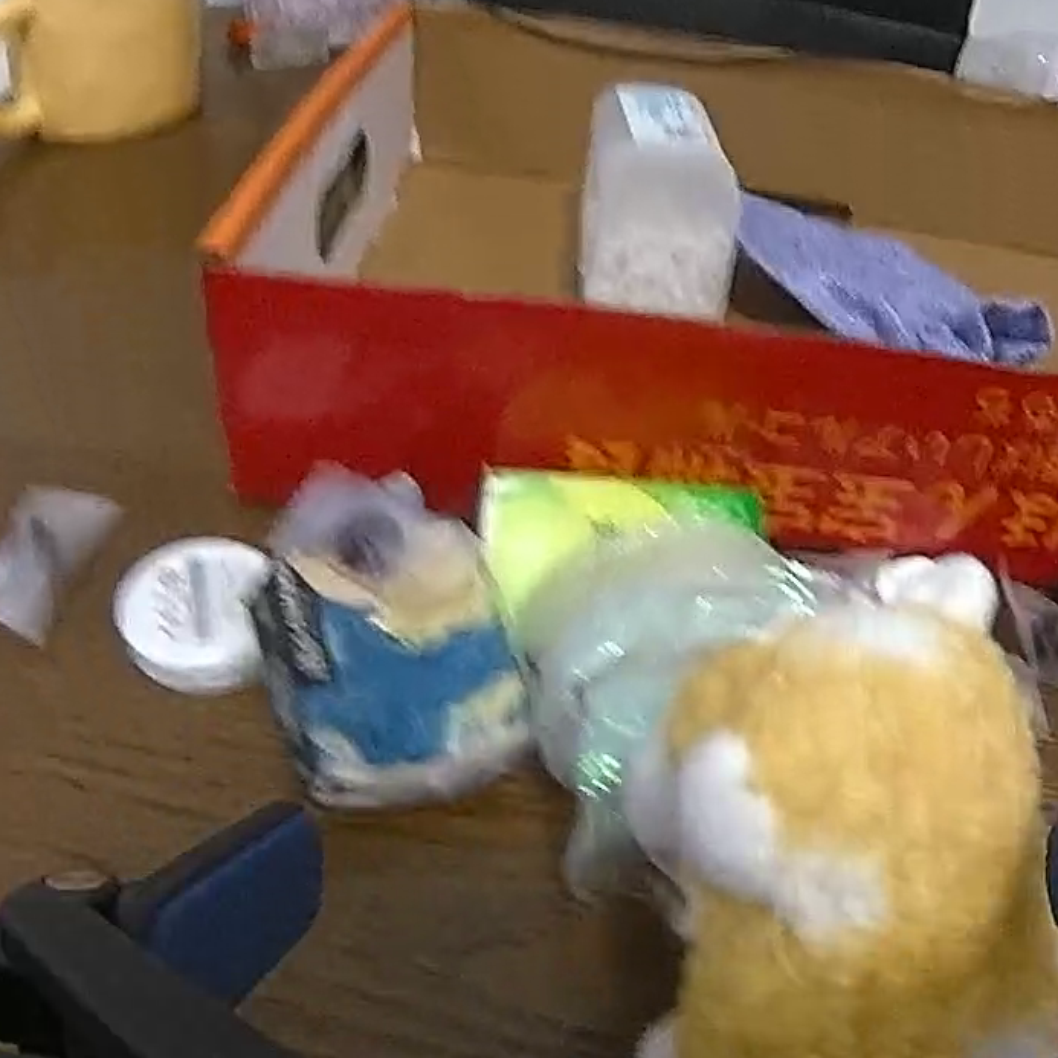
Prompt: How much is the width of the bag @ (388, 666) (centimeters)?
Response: Just about 5.3 cm.

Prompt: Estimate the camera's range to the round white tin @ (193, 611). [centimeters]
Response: Somewhere near 24.1 cm.

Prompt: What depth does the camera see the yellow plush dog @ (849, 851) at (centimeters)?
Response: The camera is 12.9 cm from the yellow plush dog @ (849, 851).

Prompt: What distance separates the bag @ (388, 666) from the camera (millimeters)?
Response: The bag @ (388, 666) sits about 227 mm away.

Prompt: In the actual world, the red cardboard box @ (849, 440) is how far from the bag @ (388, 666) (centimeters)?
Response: Estimated: 11.8 cm.

